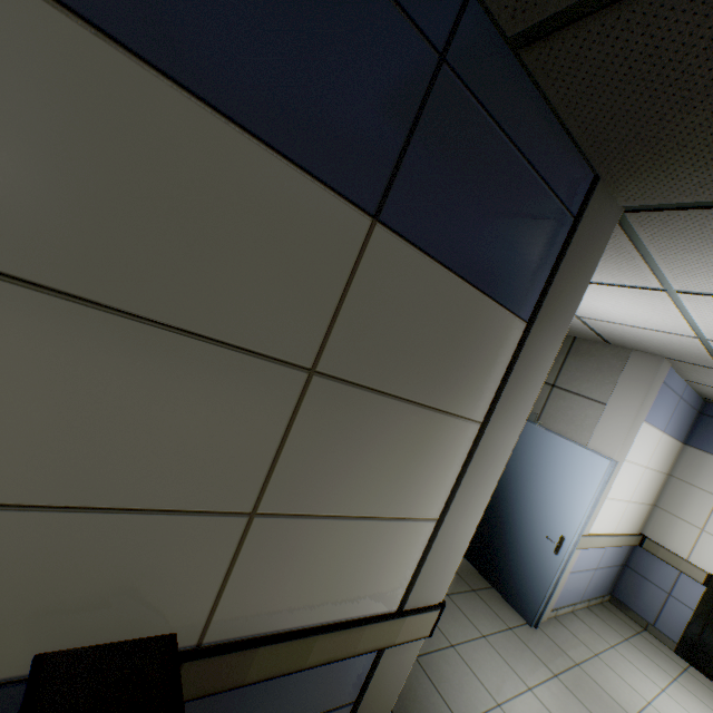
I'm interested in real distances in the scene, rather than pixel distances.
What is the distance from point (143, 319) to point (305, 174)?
1.80ft

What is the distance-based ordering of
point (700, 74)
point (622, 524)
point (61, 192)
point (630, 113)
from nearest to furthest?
point (61, 192) → point (700, 74) → point (630, 113) → point (622, 524)

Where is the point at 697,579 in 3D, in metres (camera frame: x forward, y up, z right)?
(4.70, -2.95, 4.50)

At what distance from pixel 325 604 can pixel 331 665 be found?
38 cm

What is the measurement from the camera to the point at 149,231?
0.80 m

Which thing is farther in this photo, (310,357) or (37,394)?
(310,357)

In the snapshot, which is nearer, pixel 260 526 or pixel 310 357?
pixel 310 357

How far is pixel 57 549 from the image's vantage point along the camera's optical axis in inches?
34.7

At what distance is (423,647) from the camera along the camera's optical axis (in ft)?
10.0

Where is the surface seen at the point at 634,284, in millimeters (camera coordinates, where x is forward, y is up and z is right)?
(2418, 487, 1885)

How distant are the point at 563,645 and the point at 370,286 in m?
4.86

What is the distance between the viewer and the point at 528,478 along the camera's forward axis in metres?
4.42

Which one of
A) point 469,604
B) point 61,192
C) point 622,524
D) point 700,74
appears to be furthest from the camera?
point 622,524

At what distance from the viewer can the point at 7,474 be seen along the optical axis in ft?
2.59

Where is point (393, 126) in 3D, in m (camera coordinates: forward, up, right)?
(1.03, 0.66, 0.11)

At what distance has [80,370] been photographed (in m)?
0.81

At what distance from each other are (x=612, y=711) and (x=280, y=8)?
5.30 meters

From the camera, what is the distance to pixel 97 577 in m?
0.95

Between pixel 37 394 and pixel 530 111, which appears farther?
pixel 530 111

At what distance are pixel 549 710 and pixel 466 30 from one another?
453 cm

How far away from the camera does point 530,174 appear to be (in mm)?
1364

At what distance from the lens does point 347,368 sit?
3.86 feet

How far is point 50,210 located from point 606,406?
4926 mm
